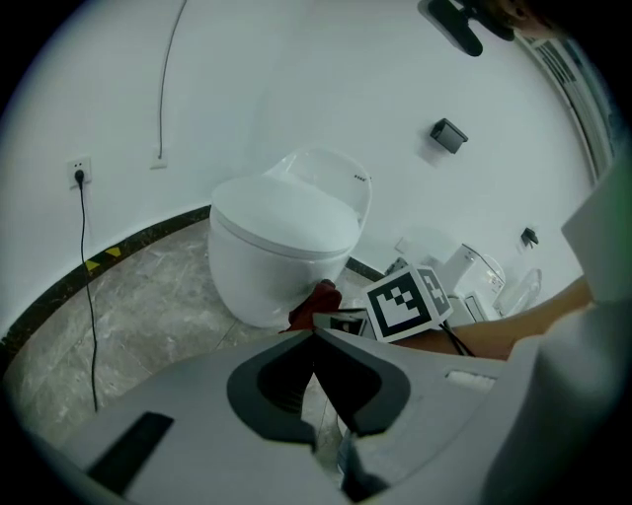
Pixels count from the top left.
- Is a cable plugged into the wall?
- Yes, a black cable is plugged into a wall socket on the left.
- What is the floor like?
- Grey, marble-look tiles
- Could you estimate how far the toilet near (280, 247) is from the camera (millimeters)? Roughly is fine. Use a full sentence.
- From the viewpoint of this photo, the toilet near (280, 247) is 223mm away.
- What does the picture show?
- A fisheye view past a gripper's dark jaws shows a white toilet by a white wall, with a person's arm reaching in beside a black-and-white marker cube.
- What's the z-distance of pixel (395, 324) from the camera (millimeters)? Roughly is fine. Tell me briefly.
- Pixel (395, 324) appears at a camera distance of 128mm.
- Relative to the camera, is pixel (429, 242) nearer than pixel (234, 240)?
- No.
- Give me the range from the camera to pixel (409, 323). Use millimeters. Roughly is fine. Tell me briefly.
- Pixel (409, 323) is at a depth of 120mm.
